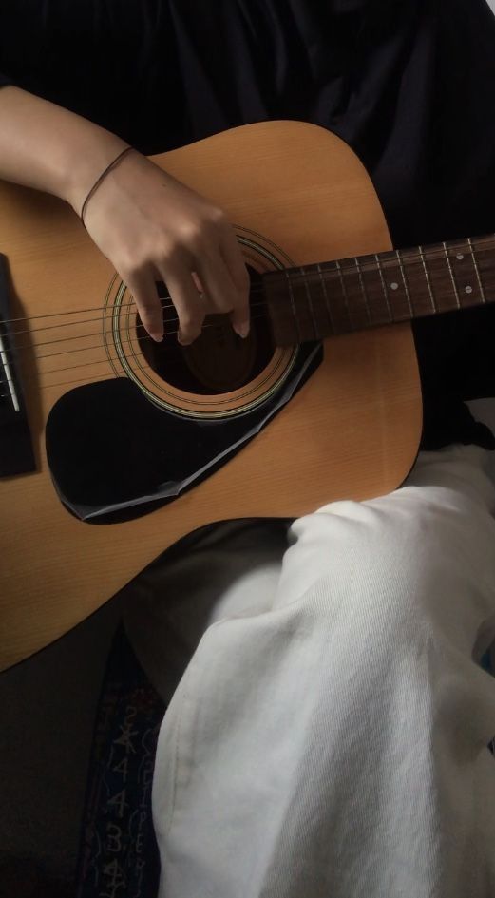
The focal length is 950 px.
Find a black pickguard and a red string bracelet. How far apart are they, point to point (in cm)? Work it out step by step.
Black pickguard: pixel (144, 446), depth ~ 63.2 cm
Red string bracelet: pixel (102, 179), depth ~ 60.4 cm
Offset across the image ~ 17.2 cm
Depth offset = 63.2 - 60.4 = 2.8 cm
Distance = sqrt(offset across the image**2 + depth offset**2) = sqrt(17.2**2 + 2.8**2) = 17.4 cm
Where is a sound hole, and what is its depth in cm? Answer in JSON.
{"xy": [211, 350], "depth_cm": 71.4}
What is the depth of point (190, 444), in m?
0.63
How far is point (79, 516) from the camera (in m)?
0.62
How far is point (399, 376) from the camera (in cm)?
65.2
